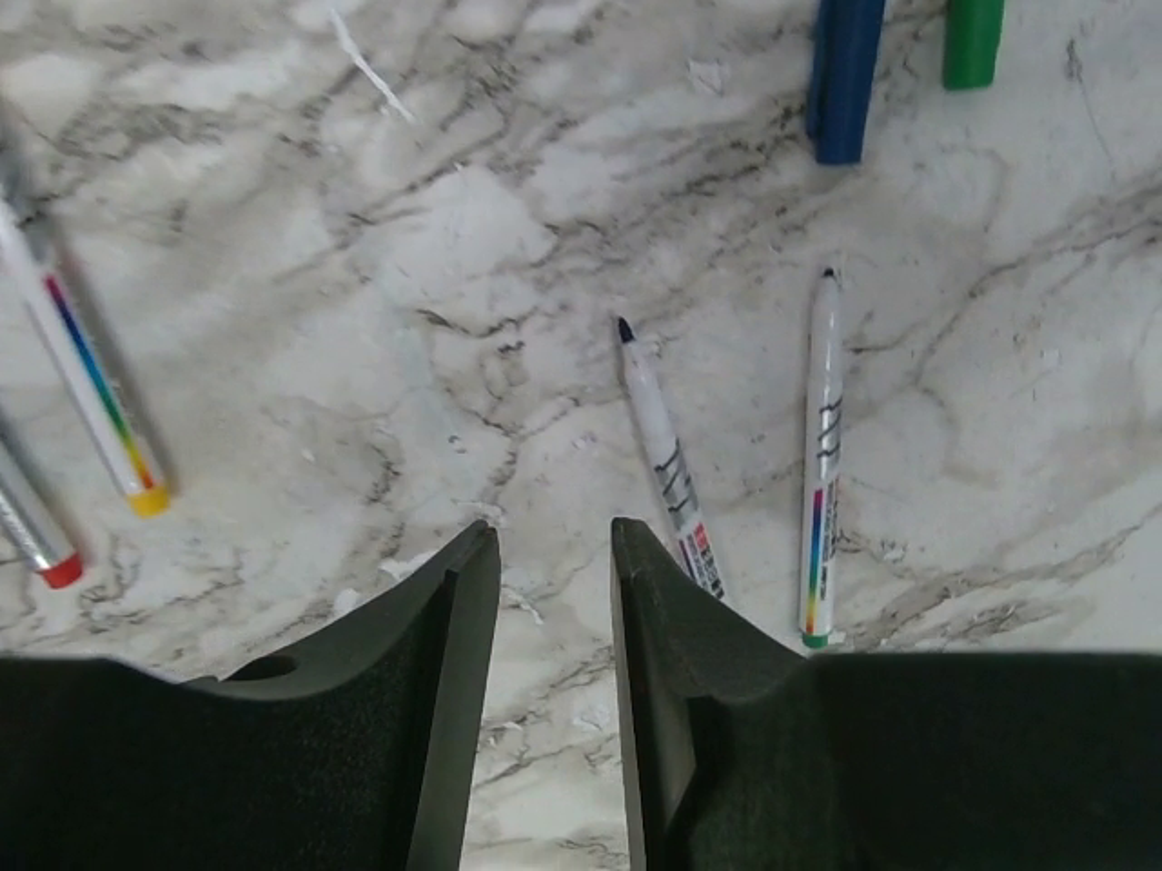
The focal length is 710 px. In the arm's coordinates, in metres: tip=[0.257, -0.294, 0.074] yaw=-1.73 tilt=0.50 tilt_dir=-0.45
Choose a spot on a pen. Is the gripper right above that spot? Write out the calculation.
Pen: pixel (663, 449)
Going straight down, the gripper lands at: (527, 429)
Offset right in the picture ~ 0.037 m
Offset up in the picture ~ -0.005 m
Picture right, in the arm's axes = (cos(yaw), sin(yaw)) = (cos(-1.73), sin(-1.73)) = (-0.159, -0.987)
Picture up, in the arm's axes = (-sin(yaw), cos(yaw)) = (0.987, -0.159)
Move = offset right * picture right + offset up * picture up = 0.037 * (-0.159, -0.987) + (-0.005) * (0.987, -0.159) = (-0.011, -0.036) m
Goal = tip + move = (0.257, -0.294) + (-0.011, -0.036) = (0.246, -0.330) m
Length of the move = sqrt((-0.011)**2 + (-0.036)**2) = 0.038 m
Lined up (within 0.02 m)? 0.038 >= 0.02, so no
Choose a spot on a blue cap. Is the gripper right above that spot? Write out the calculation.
Blue cap: pixel (854, 55)
Going straight down, the gripper lands at: (527, 429)
Offset right in the picture ~ 0.078 m
Offset up in the picture ~ 0.095 m
Picture right, in the arm's axes = (cos(yaw), sin(yaw)) = (cos(-1.73), sin(-1.73)) = (-0.159, -0.987)
Picture up, in the arm's axes = (-sin(yaw), cos(yaw)) = (0.987, -0.159)
Move = offset right * picture right + offset up * picture up = 0.078 * (-0.159, -0.987) + 0.095 * (0.987, -0.159) = (0.081, -0.092) m
Goal = tip + move = (0.257, -0.294) + (0.081, -0.092) = (0.338, -0.386) m
Length of the move = sqrt(0.081**2 + (-0.092)**2) = 0.123 m
Lined up (within 0.02 m)? 0.123 >= 0.02, so no
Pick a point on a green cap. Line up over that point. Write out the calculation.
Green cap: pixel (974, 58)
Going straight down, the gripper lands at: (527, 429)
Offset right in the picture ~ 0.110 m
Offset up in the picture ~ 0.095 m
Picture right, in the arm's axes = (cos(yaw), sin(yaw)) = (cos(-1.73), sin(-1.73)) = (-0.159, -0.987)
Picture up, in the arm's axes = (-sin(yaw), cos(yaw)) = (0.987, -0.159)
Move = offset right * picture right + offset up * picture up = 0.110 * (-0.159, -0.987) + 0.095 * (0.987, -0.159) = (0.076, -0.124) m
Goal = tip + move = (0.257, -0.294) + (0.076, -0.124) = (0.333, -0.418) m
Length of the move = sqrt(0.076**2 + (-0.124)**2) = 0.145 m
Lined up to begin with (within 0.02 m)? 0.145 >= 0.02, so no
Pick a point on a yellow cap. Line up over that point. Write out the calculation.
Yellow cap: pixel (151, 503)
Going straight down, the gripper lands at: (527, 429)
Offset right in the picture ~ -0.100 m
Offset up in the picture ~ -0.012 m
Picture right, in the arm's axes = (cos(yaw), sin(yaw)) = (cos(-1.73), sin(-1.73)) = (-0.159, -0.987)
Picture up, in the arm's axes = (-sin(yaw), cos(yaw)) = (0.987, -0.159)
Move = offset right * picture right + offset up * picture up = -0.100 * (-0.159, -0.987) + (-0.012) * (0.987, -0.159) = (0.004, 0.101) m
Goal = tip + move = (0.257, -0.294) + (0.004, 0.101) = (0.261, -0.193) m
Length of the move = sqrt(0.004**2 + 0.101**2) = 0.101 m
Lined up to begin with (within 0.02 m)? 0.101 >= 0.02, so no
